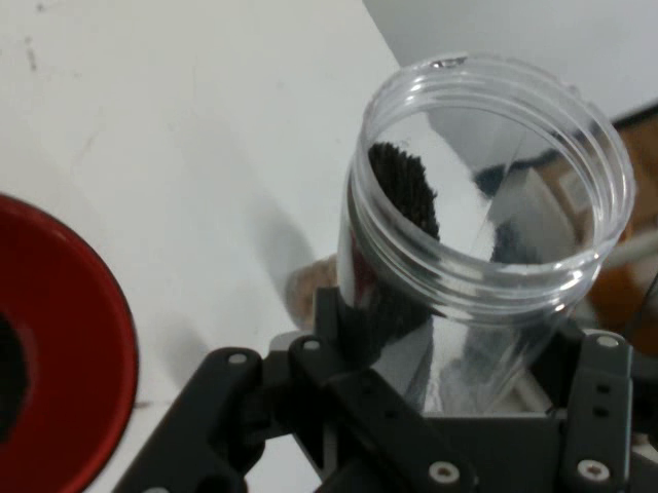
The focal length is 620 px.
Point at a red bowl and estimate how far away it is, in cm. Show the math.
Position in the image: (63, 300)
Edges: (22, 344), (135, 344)
Span in the image = 135 − 22 = 113 px
True span ≈ 6.3 cm
Distance = focal length × true span ÷ span in the image = 620 × 6.3 ÷ 113 = 34.6 cm
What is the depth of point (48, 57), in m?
0.418
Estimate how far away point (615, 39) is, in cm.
82.5
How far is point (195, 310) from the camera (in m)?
0.439
